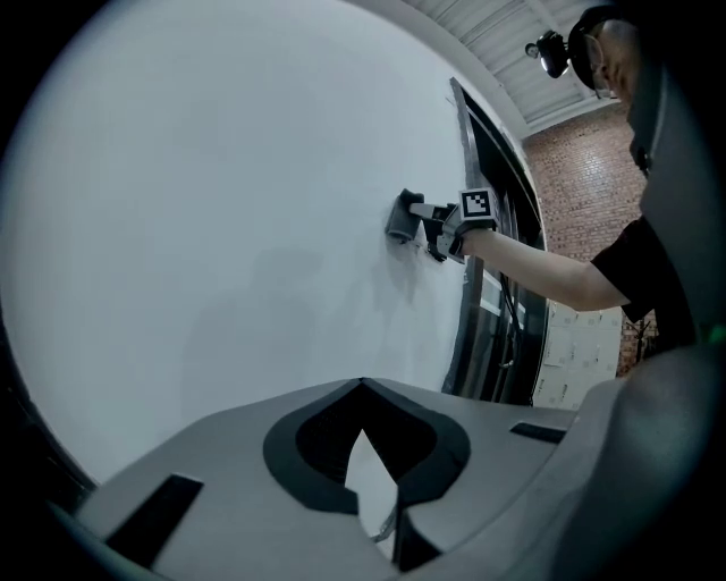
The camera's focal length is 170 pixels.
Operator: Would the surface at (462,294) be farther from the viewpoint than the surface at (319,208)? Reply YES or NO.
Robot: YES
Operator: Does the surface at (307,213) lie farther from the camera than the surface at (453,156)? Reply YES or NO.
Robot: NO
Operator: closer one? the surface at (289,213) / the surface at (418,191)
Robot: The surface at (289,213)
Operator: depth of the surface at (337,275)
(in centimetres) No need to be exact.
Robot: 33 cm
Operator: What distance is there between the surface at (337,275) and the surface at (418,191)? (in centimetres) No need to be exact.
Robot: 35 cm
